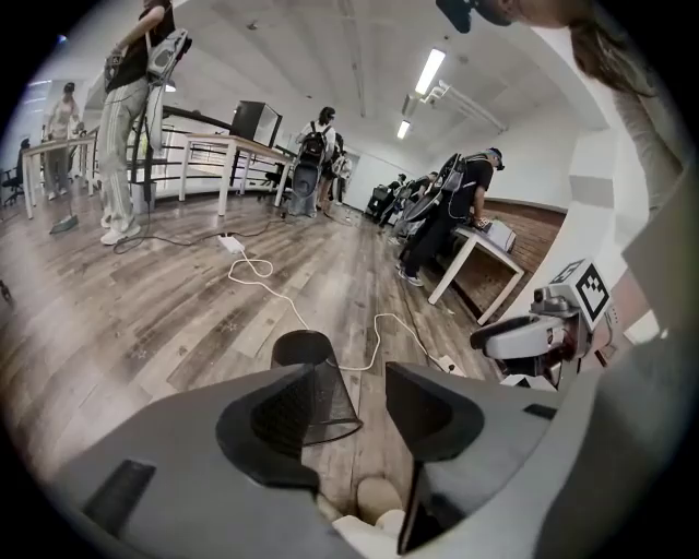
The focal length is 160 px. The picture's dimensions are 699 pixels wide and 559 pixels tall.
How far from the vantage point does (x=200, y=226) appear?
1.021 m

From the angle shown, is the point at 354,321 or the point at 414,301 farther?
the point at 414,301

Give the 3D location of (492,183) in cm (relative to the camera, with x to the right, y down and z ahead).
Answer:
(208.7, -146.1, 175.7)

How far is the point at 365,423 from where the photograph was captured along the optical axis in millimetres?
448

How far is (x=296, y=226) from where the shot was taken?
1.835 m

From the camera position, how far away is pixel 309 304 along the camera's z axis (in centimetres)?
84.4

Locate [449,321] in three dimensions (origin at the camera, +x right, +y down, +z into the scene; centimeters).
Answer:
(87.2, 34.2, 130.2)

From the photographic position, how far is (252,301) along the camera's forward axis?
2.289 feet

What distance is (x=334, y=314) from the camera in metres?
0.854

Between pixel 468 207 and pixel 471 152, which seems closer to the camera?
pixel 468 207

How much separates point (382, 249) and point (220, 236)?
2048 mm

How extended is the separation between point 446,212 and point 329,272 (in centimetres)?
121.2

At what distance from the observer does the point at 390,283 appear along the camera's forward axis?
4.880 feet

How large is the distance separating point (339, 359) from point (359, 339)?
0.174 metres

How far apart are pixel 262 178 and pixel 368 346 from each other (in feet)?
12.095

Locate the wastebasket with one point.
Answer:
[330,397]

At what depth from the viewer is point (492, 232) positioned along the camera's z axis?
1328 mm

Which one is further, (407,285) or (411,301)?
(407,285)
